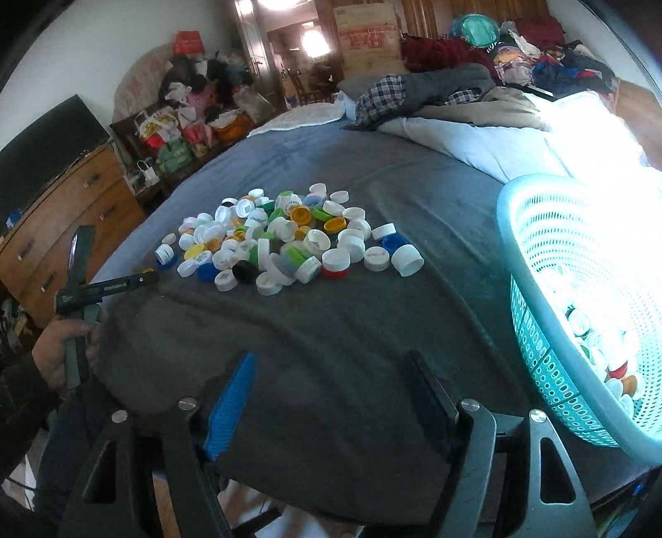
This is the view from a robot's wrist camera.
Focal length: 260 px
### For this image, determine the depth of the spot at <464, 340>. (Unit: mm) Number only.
204

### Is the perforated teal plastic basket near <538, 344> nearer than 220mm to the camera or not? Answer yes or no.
Yes

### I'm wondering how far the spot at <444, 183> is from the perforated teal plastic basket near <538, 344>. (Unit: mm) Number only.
372

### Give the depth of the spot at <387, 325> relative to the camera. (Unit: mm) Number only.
232

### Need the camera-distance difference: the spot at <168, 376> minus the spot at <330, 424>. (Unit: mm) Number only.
42

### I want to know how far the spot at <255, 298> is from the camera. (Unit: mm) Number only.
277

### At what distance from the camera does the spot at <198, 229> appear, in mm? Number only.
372

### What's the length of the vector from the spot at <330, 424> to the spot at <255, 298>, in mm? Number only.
160

